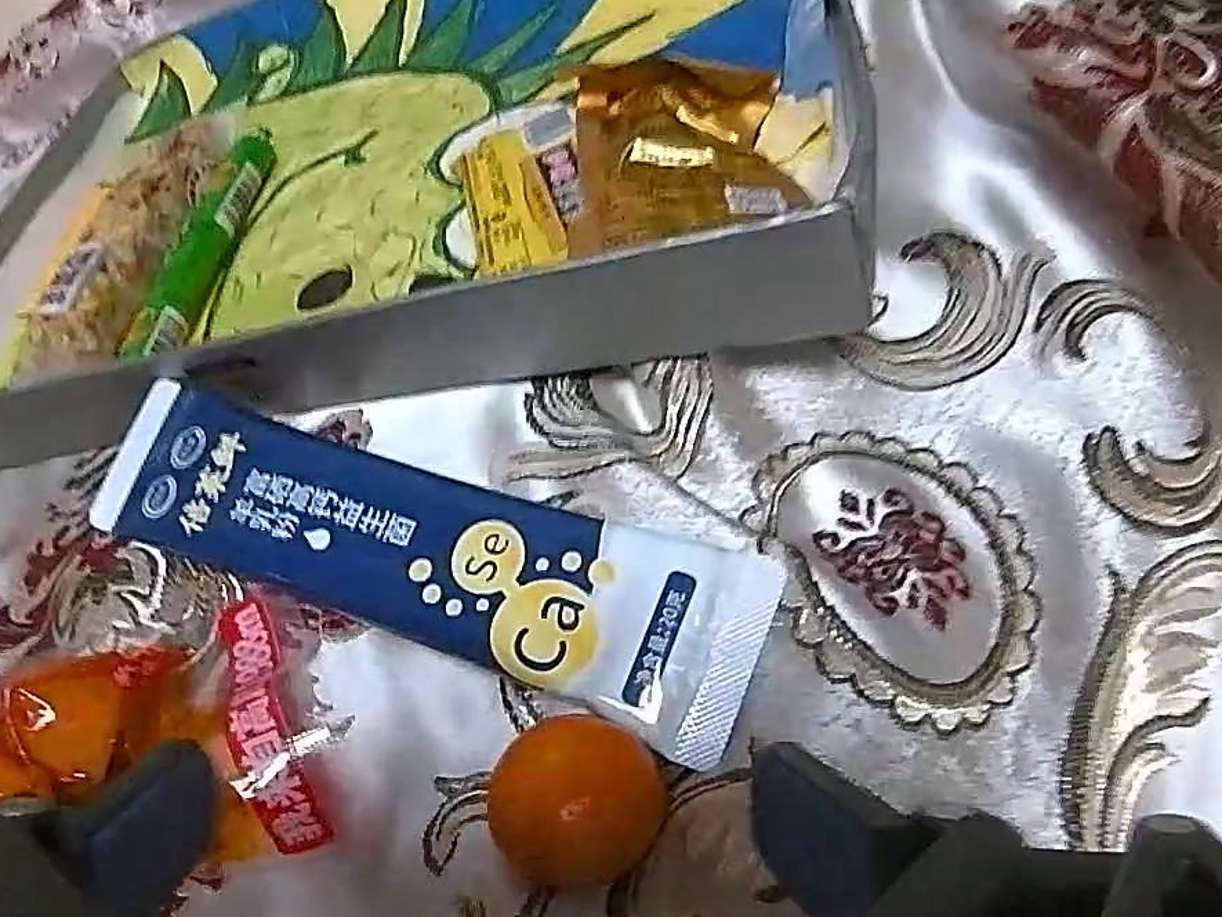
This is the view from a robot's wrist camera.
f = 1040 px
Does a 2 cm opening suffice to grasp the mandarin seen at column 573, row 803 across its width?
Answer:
No
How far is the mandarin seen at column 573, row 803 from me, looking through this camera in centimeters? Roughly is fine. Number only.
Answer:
19
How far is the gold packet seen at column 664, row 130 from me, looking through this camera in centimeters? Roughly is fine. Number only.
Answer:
26
